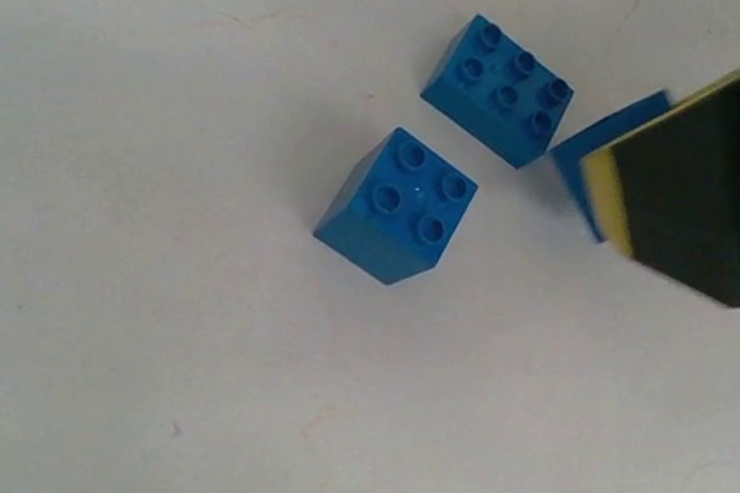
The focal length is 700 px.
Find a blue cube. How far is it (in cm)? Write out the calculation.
Pixel: (487, 85)
Opposite edges: (448, 53), (554, 132)
Span in pixels = √((554 - 448)² + (132 - 53)²) = 132 px
True span ≈ 4.7 cm
Depth = focal length × true span / span in pixels = 700 × 4.7 / 132 = 24.9 cm
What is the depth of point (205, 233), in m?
0.22
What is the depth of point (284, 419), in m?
0.22
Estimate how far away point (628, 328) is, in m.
0.28
